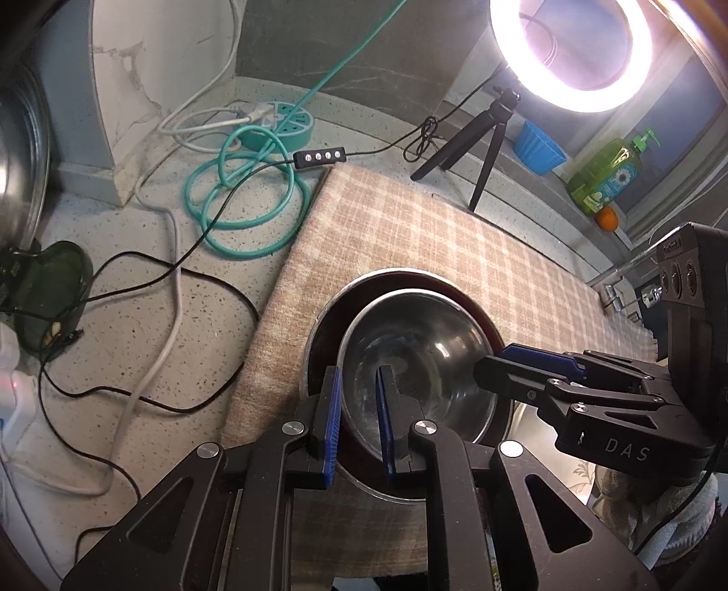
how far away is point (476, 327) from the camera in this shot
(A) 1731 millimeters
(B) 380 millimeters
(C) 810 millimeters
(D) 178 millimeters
(D) 178 millimeters
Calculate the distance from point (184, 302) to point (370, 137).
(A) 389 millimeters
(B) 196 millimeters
(A) 389 millimeters
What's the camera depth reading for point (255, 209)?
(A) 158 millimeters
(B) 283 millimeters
(B) 283 millimeters
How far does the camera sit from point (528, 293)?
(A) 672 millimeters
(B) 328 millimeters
(B) 328 millimeters
